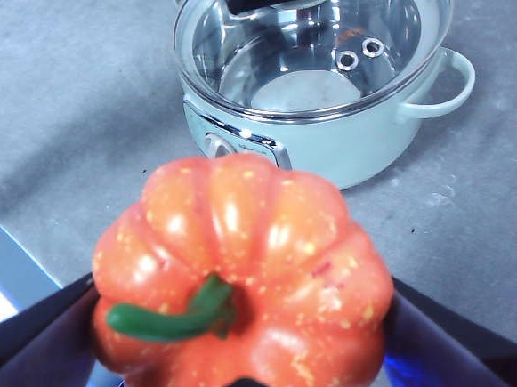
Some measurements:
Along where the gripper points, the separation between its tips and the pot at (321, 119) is 7.7 inches.
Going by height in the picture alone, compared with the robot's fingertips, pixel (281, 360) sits lower.
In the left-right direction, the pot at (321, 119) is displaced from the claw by 2.5 inches right.
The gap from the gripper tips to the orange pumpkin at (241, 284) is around 1.8 inches.
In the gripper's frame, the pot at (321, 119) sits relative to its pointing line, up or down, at 0.7 inches up.
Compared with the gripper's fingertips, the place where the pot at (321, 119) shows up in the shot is higher.
